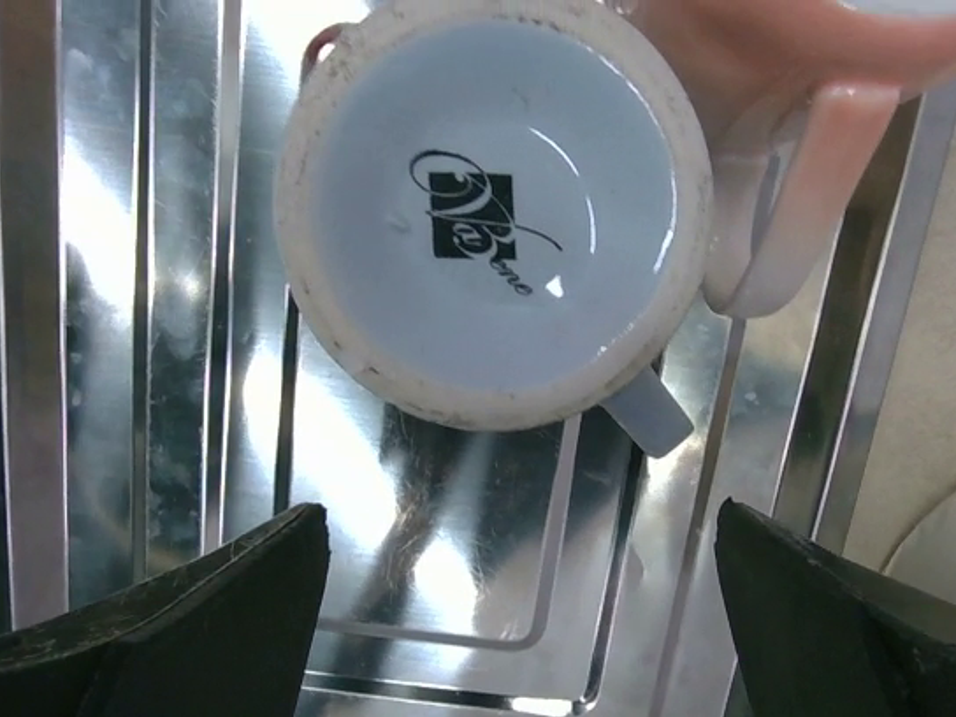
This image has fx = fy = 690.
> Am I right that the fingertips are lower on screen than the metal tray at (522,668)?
No.
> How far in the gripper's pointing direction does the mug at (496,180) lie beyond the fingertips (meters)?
Looks like 0.018 meters.
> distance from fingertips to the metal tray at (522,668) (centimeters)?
10.0 centimeters away.
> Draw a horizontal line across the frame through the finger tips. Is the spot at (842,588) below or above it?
The spot at (842,588) appears below the finger tips in the frame.
